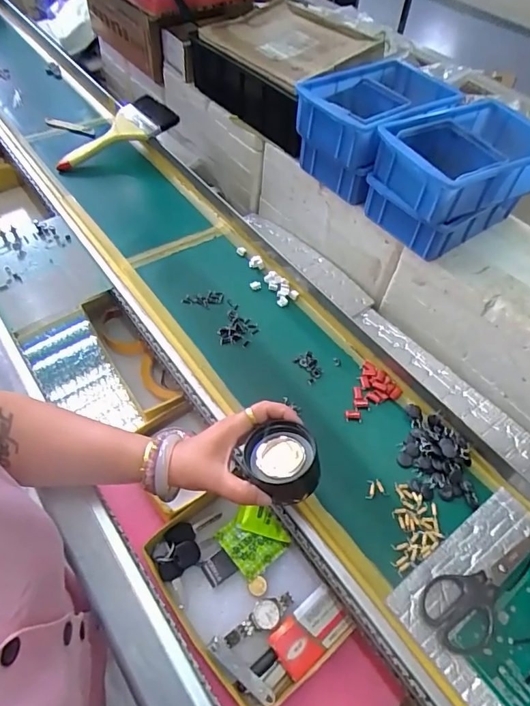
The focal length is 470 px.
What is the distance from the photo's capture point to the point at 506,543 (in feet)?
1.504

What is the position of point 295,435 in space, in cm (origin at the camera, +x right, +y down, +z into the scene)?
(2.7, 7.5, 42.8)

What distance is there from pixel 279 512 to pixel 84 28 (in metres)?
1.186

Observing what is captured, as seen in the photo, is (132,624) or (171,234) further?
(171,234)

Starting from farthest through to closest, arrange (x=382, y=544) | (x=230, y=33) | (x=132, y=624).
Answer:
(x=230, y=33) → (x=382, y=544) → (x=132, y=624)

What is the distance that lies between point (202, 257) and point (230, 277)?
0.056 meters

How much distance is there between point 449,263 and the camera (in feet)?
1.975

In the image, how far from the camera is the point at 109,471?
443 millimetres

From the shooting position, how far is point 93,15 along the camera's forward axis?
1033mm

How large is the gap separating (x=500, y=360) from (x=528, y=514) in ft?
0.614

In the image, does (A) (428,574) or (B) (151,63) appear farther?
(B) (151,63)

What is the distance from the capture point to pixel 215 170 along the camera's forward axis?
90.4 cm

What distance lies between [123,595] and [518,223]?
2.173 feet

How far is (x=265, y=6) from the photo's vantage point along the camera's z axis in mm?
845

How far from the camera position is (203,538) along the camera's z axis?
52.6 centimetres

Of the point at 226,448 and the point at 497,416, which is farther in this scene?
the point at 497,416

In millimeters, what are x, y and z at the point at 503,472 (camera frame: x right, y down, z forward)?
(252, 126, 501)

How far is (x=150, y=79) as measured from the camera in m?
0.949

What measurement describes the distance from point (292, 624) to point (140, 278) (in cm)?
45.8

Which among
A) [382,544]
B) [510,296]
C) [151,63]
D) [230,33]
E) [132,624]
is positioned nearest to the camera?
[132,624]

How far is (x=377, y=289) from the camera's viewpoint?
2.308 ft

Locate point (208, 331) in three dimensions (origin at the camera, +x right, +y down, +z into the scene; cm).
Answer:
(-7.2, -2.8, 59.5)

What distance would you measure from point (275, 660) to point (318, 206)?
594 mm
